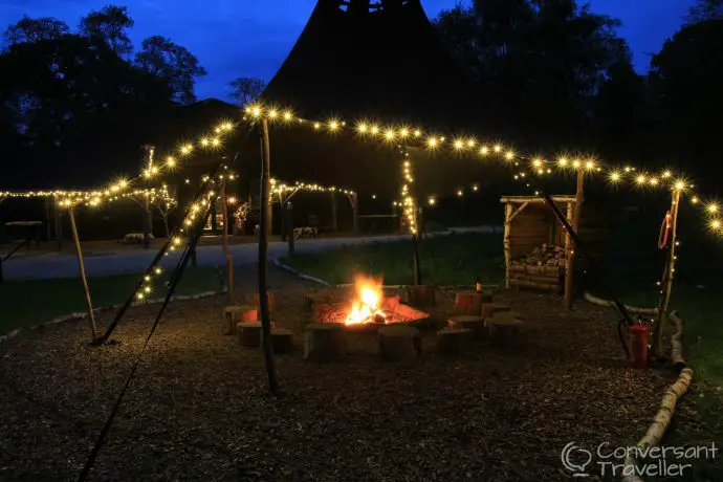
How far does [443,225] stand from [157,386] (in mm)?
25461

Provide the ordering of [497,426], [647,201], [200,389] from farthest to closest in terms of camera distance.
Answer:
1. [647,201]
2. [200,389]
3. [497,426]

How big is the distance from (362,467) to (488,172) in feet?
68.7

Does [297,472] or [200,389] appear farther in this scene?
[200,389]

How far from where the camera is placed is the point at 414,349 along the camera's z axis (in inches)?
259

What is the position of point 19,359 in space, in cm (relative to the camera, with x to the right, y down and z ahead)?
(-404, 140, 657)

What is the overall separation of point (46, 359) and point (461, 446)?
5073mm

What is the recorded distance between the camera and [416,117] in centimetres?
2405

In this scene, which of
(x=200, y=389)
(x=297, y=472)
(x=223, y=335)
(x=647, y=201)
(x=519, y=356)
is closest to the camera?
(x=297, y=472)

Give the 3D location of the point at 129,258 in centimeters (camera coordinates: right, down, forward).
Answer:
(-702, 52, 1683)

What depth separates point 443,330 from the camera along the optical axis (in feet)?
21.8

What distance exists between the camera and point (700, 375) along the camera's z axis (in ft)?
18.5

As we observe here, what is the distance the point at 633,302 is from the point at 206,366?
7182 millimetres

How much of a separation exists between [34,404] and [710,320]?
8.46m

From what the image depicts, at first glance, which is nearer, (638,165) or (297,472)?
(297,472)

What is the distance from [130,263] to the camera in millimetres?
15516

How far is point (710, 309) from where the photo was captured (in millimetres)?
8625

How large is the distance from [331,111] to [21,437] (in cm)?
2142

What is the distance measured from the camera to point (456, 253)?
16.0m

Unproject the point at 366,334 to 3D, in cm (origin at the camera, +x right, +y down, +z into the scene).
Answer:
(6, 127, 751)

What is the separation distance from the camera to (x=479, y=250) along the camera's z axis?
15789mm

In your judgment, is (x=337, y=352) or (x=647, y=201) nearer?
(x=337, y=352)

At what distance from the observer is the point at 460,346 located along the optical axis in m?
6.56
